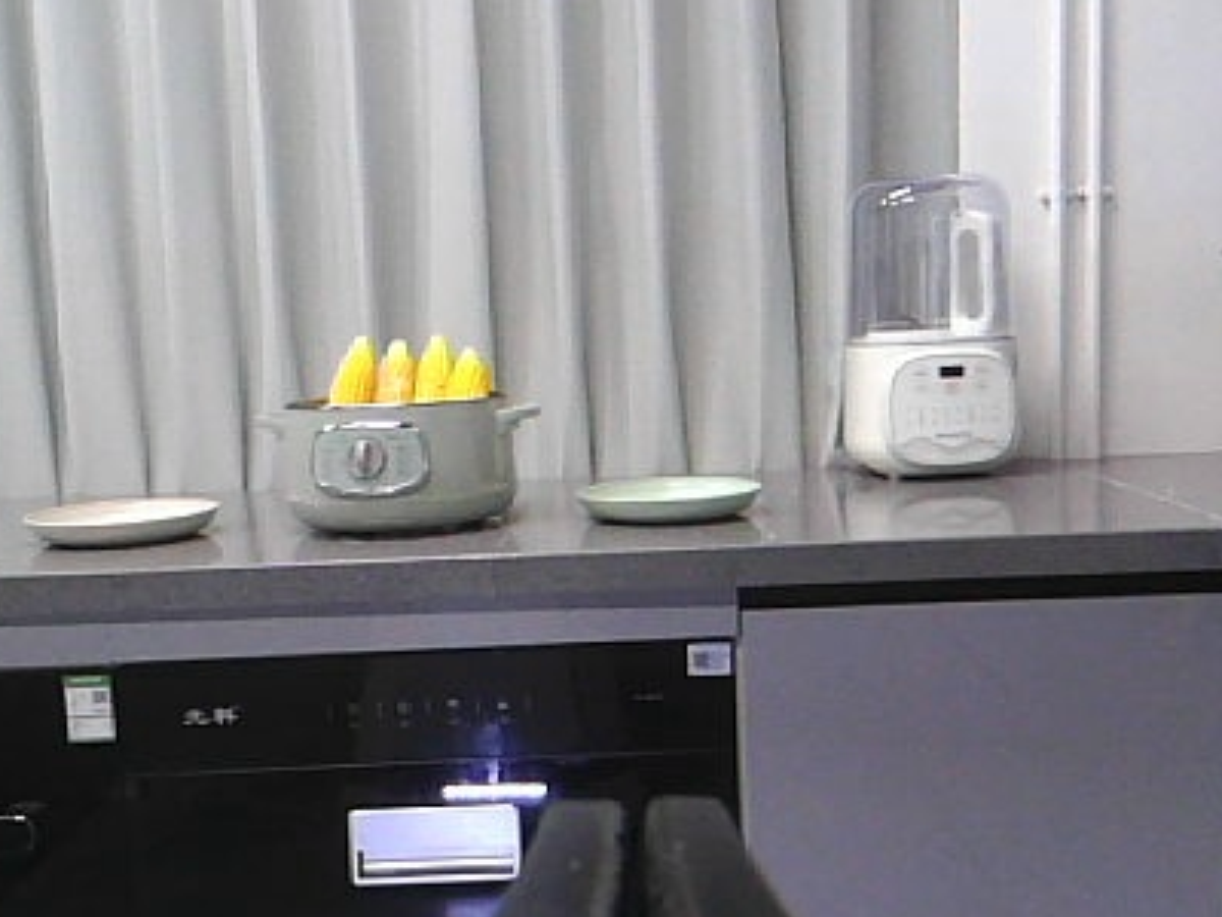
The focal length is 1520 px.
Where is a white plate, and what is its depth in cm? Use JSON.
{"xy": [676, 496], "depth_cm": 157.1}
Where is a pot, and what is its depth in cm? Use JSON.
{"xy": [365, 466], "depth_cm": 149.9}
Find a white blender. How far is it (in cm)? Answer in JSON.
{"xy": [927, 365], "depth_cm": 180.4}
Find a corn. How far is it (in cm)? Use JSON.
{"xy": [398, 368], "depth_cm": 169.4}
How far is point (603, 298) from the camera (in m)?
2.018
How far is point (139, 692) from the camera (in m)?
1.441
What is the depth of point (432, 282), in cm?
199.2
